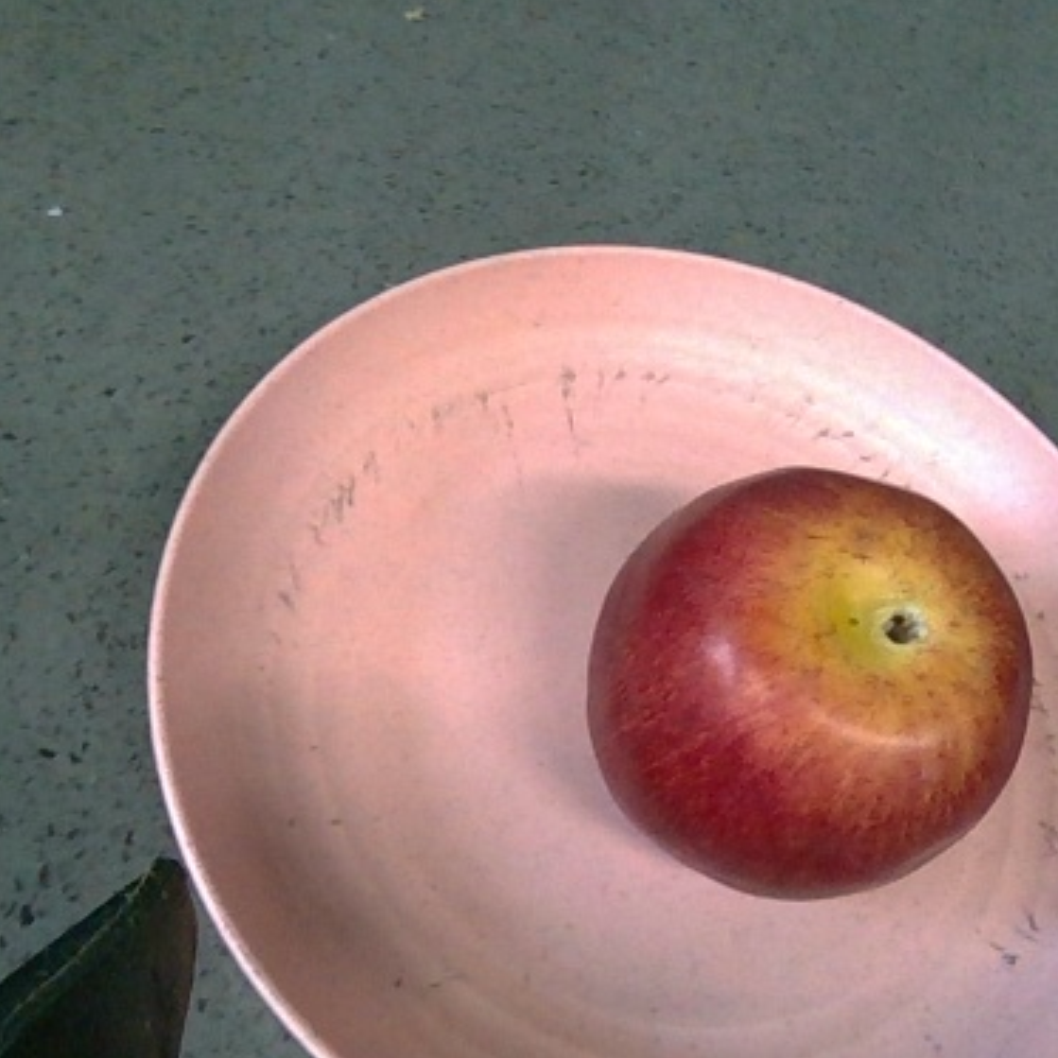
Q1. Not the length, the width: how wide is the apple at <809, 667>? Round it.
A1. Roughly 8 centimeters

